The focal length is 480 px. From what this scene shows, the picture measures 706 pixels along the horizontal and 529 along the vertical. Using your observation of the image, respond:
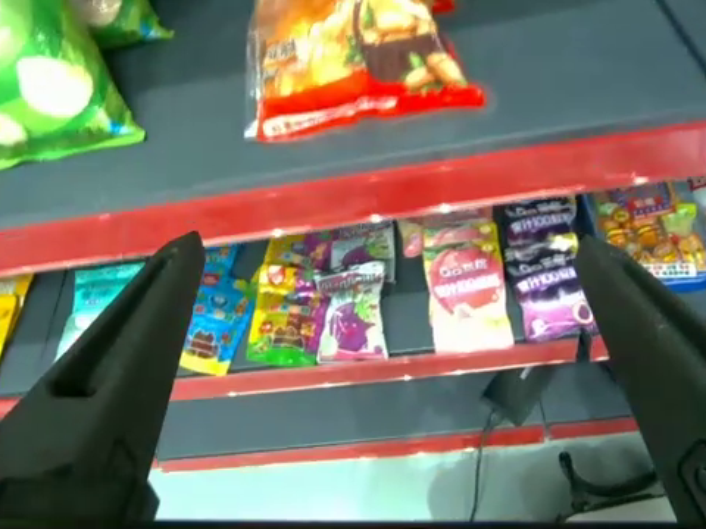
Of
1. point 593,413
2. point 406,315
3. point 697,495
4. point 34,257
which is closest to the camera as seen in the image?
point 697,495

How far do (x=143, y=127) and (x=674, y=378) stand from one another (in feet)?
1.431

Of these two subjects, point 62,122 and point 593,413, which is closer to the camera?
point 62,122

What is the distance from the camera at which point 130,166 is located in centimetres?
39.8

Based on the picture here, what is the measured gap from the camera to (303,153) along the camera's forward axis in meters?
0.370

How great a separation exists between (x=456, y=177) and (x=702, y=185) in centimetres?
60.0

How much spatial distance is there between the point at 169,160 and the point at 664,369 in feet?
1.253

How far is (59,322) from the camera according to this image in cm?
83.3

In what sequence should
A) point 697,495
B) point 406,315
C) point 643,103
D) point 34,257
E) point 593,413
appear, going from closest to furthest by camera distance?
point 697,495, point 643,103, point 34,257, point 406,315, point 593,413

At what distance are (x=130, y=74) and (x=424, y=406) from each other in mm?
832

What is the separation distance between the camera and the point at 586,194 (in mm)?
740

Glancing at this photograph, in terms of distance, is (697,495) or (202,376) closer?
(697,495)

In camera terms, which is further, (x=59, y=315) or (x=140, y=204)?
(x=59, y=315)

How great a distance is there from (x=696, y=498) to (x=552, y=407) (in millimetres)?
1026

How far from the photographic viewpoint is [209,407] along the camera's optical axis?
1.112 metres

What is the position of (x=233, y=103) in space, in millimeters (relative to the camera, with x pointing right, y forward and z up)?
(-102, 416, 138)

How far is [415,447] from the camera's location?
102.0 centimetres

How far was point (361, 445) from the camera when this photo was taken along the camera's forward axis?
1.024 m

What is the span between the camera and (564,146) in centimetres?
33.6

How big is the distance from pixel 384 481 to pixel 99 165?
0.888 m

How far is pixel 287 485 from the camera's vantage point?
106.9 cm

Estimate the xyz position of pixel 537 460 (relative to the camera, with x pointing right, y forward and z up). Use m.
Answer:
(0.392, 1.000, -0.416)

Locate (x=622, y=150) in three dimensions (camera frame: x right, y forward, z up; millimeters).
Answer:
(189, 333, 79)
